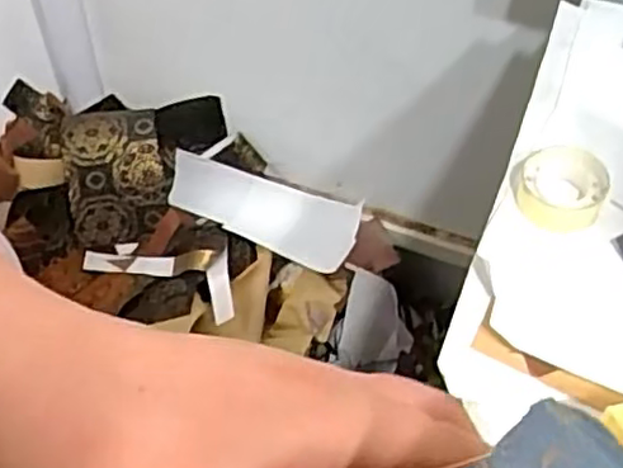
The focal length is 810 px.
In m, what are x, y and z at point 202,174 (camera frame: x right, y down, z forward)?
(-0.109, -0.060, 0.812)

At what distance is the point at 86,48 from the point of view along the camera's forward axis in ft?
2.621

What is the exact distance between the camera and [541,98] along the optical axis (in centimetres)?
43.4

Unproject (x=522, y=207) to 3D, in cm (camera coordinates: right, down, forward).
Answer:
(10.0, -1.3, 38.1)

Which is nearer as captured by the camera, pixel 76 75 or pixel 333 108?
pixel 333 108

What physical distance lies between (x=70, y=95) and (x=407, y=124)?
0.365 meters

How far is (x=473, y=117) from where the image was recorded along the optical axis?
0.667 metres

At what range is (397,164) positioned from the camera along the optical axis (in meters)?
0.752

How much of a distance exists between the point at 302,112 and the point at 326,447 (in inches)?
23.31

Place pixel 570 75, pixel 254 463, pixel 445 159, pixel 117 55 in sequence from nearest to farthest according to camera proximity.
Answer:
1. pixel 254 463
2. pixel 570 75
3. pixel 445 159
4. pixel 117 55

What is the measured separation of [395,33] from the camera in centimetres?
62.8

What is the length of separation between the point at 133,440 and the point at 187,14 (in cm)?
59.3

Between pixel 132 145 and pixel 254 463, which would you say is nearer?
pixel 254 463

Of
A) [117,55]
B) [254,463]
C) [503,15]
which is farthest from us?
[117,55]

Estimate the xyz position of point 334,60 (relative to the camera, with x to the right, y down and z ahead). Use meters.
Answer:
(0.020, -0.148, 0.691)

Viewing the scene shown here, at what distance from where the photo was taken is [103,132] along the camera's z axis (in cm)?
76.5

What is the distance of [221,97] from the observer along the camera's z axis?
0.779m

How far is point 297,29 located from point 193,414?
0.532 meters

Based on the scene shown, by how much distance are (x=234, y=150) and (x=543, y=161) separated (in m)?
0.473

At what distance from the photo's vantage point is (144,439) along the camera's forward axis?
18.5 centimetres

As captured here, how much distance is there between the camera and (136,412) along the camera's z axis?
18.7cm

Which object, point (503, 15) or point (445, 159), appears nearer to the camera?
point (503, 15)

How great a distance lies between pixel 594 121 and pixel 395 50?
10.17 inches
